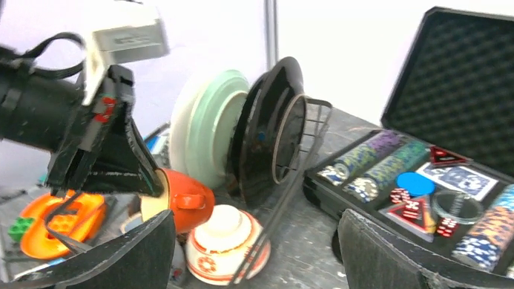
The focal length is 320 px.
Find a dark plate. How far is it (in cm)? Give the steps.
Position in the image: (274, 120)
Edge pixels: (253, 205), (293, 59)
Size in the image = sqrt((293 - 253)^2 + (205 - 59)^2) = 151 px
True size ≈ 20.8 cm
Distance from the camera = focal length * true size / size in the image = 320 * 20.8 / 151 = 44.1 cm
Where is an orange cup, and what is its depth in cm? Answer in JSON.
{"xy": [186, 198], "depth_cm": 28.1}
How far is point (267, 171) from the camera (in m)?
0.43
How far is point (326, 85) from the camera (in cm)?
80.0
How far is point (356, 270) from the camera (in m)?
0.12
